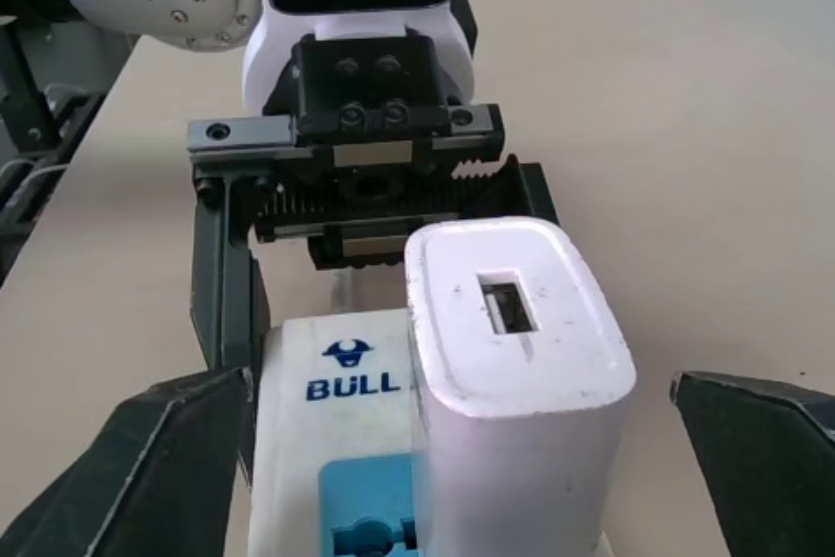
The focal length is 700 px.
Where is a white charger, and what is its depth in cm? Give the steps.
Location: (512, 427)
Opposite edges: (421, 433), (622, 424)
Span in the image = sqrt((622 - 421)^2 + (433 - 424)^2) = 201 px
True span ≈ 2.5 cm
Depth = focal length * true span / span in the image = 700 * 2.5 / 201 = 8.7 cm
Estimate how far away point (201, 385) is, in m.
0.09
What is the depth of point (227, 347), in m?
0.14
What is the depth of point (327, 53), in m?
0.18
